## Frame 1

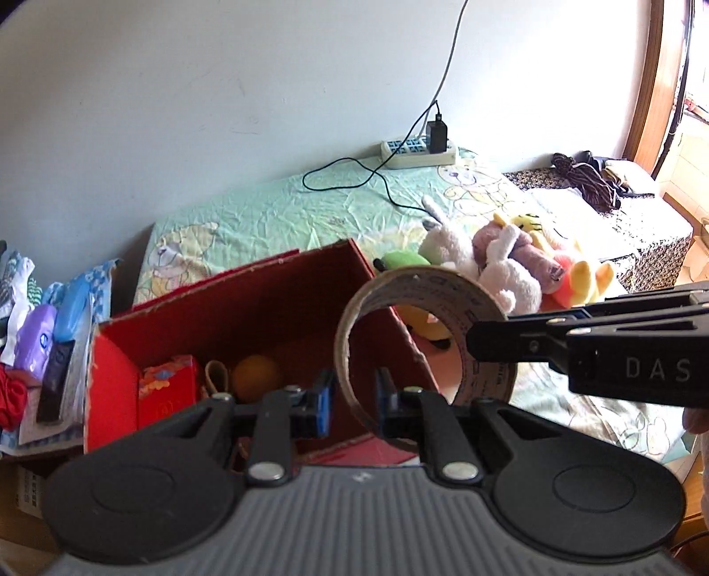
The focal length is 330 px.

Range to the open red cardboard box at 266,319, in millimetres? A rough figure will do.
I'd estimate 360 mm.
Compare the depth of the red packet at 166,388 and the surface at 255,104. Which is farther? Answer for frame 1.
The surface at 255,104, I'd say.
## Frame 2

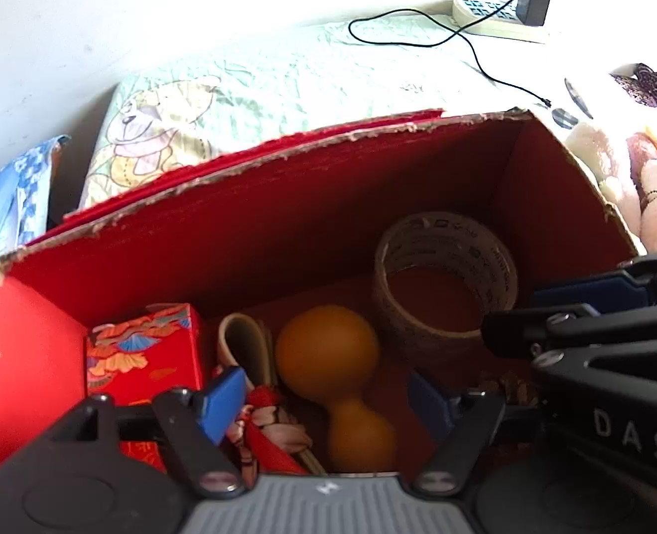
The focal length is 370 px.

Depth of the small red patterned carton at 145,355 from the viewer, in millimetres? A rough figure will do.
Around 196 mm.
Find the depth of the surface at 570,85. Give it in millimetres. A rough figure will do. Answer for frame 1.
It's about 727 mm away.
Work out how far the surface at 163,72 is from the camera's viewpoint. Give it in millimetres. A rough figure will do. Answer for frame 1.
434 mm.
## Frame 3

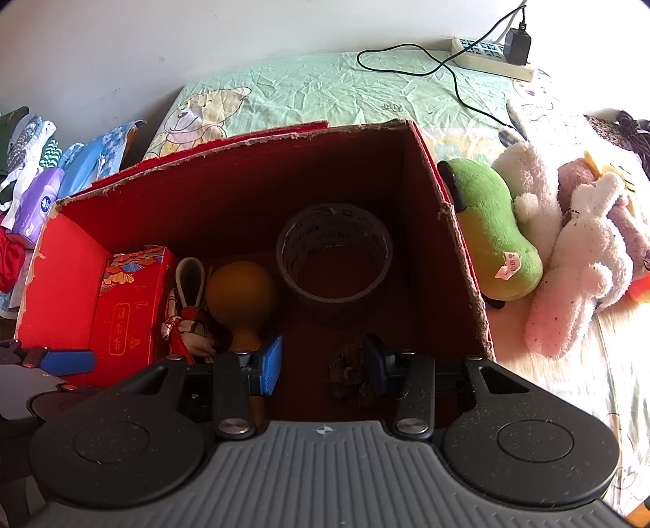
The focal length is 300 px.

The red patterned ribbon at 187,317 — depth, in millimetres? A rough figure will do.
About 213 mm from the camera.
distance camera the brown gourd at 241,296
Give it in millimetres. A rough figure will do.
Roughly 214 mm.
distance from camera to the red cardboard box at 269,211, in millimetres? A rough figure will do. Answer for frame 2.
Approximately 180 mm.
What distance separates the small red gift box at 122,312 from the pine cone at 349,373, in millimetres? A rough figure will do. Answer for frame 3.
It's about 199 mm.
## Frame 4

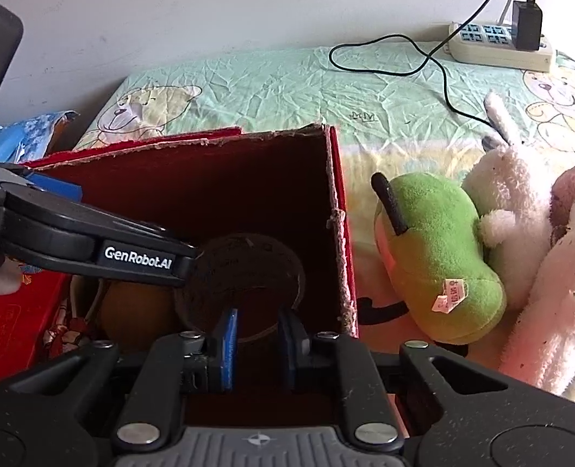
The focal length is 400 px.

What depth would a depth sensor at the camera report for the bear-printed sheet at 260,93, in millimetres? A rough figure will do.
Somewhere near 525 mm.
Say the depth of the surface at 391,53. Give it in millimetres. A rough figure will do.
562 mm, roughly.
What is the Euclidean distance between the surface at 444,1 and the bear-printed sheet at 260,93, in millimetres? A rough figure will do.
That's roughly 336 mm.
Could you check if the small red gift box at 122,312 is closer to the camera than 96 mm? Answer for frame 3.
No.
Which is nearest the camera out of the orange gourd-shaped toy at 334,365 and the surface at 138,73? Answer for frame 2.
The orange gourd-shaped toy at 334,365, I think.
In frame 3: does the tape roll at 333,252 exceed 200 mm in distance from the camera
Yes.
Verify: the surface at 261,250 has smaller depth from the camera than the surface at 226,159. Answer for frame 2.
No.
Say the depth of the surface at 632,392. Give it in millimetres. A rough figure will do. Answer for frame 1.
Close to 66 mm.
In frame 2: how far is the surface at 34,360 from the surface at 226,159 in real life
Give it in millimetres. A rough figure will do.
Roughly 146 mm in a straight line.
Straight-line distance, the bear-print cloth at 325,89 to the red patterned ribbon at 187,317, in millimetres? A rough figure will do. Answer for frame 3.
About 392 mm.
